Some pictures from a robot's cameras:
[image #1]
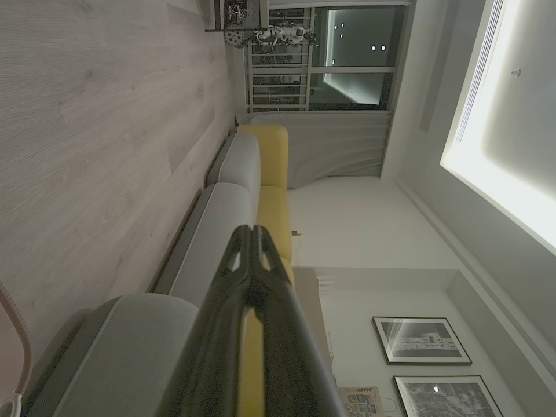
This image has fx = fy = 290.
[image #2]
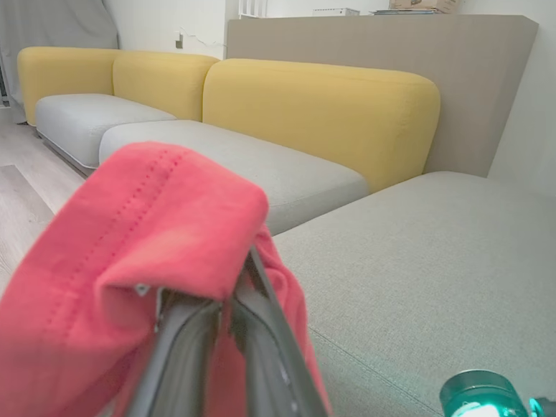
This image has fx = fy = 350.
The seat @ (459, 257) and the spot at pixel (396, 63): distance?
1.0 m.
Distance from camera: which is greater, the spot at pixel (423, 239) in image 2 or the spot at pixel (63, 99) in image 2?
The spot at pixel (63, 99) in image 2.
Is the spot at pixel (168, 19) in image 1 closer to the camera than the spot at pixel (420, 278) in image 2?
No.
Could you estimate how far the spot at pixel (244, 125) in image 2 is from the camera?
1.8 m.
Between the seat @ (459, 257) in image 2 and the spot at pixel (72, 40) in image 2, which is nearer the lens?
The seat @ (459, 257) in image 2.
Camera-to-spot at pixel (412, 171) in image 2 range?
1.4 m.
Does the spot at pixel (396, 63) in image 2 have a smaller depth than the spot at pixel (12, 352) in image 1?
No.
